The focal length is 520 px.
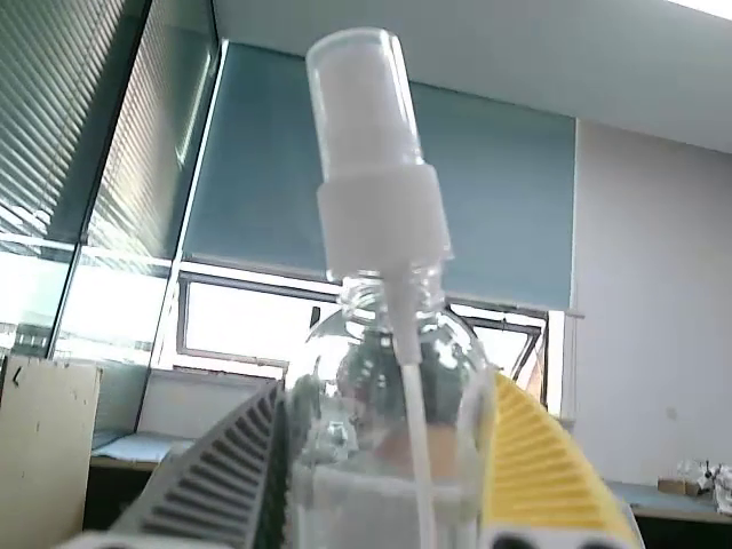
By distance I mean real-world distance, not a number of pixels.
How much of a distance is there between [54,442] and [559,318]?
1.980 metres

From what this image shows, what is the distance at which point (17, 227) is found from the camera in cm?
92.5

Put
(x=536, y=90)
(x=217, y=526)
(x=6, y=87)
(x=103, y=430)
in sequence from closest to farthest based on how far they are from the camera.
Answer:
1. (x=217, y=526)
2. (x=6, y=87)
3. (x=103, y=430)
4. (x=536, y=90)

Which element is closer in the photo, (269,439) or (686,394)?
(269,439)

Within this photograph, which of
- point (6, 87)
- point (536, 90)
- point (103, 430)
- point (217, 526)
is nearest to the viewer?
point (217, 526)

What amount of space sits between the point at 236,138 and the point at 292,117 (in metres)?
0.247

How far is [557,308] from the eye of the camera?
2292mm

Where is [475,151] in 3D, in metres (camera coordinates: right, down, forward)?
(0.484, -0.560, 2.309)

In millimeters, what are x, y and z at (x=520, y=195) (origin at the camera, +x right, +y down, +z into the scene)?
(697, -370, 2338)

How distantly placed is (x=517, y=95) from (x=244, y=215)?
1303 millimetres

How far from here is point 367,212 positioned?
0.119 metres

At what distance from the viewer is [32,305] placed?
1026 mm

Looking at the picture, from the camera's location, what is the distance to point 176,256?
6.259ft

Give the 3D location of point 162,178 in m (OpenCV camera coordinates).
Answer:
(-0.637, -0.306, 1.618)

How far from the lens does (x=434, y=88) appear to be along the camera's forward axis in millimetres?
2305

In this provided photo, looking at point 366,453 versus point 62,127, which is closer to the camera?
point 366,453

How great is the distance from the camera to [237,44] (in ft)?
6.891

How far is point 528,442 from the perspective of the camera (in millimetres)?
118

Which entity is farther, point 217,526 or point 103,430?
point 103,430

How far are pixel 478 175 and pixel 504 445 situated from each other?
228.0 centimetres

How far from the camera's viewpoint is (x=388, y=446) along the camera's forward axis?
0.401ft

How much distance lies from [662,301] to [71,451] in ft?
8.136

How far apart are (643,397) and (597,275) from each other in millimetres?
602
